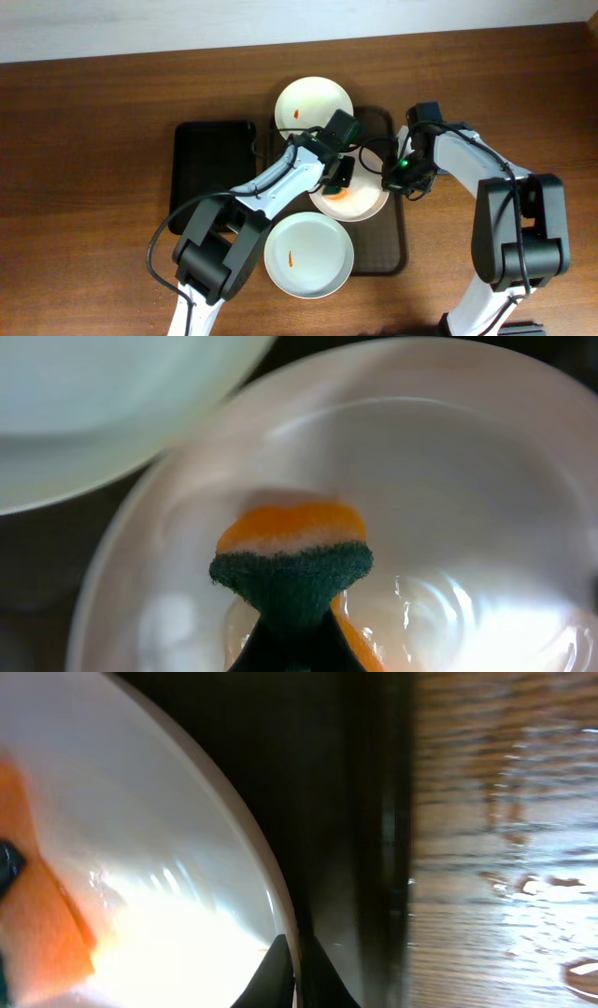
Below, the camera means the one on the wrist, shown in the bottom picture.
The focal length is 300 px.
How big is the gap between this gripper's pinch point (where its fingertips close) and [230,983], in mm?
40

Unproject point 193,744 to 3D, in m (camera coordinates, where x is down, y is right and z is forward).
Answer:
(-0.026, -0.029, 0.084)

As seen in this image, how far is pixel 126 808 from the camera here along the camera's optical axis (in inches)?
4.02

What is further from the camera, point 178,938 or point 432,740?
point 178,938

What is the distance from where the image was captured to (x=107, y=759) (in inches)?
3.76

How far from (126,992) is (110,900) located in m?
0.053

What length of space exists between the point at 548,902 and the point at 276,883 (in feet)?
0.231

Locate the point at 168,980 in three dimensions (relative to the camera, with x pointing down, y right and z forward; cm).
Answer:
(6.2, -5.5, 13.0)

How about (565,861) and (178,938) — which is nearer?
(565,861)

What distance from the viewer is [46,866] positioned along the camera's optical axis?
0.125 meters

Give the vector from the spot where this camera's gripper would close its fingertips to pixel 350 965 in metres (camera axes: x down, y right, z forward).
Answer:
(0.007, 0.018, 0.005)

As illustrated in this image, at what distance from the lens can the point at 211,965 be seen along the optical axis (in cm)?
11.7

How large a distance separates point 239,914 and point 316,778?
0.056m

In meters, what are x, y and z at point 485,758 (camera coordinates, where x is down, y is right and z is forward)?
(-0.017, 0.040, 0.064)

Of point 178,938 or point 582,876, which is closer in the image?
point 582,876

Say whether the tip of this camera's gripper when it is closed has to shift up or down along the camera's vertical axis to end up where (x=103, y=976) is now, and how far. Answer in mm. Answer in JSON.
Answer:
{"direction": "down", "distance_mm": 31}

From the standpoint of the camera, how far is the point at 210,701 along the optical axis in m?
0.075

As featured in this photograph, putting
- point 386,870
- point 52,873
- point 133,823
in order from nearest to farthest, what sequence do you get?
point 386,870
point 133,823
point 52,873

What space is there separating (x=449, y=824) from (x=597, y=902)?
38mm

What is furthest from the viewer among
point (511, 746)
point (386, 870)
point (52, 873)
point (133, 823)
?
point (52, 873)

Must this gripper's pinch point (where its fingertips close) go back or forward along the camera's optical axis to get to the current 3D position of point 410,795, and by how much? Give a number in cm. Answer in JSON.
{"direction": "back", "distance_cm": 2.3}

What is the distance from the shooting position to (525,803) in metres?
0.065

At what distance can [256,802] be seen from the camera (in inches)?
3.33

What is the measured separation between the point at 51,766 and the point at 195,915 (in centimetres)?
7.1

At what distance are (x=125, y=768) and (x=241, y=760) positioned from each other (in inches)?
1.66

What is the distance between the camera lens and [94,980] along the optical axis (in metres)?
0.147

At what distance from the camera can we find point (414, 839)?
0.076 metres
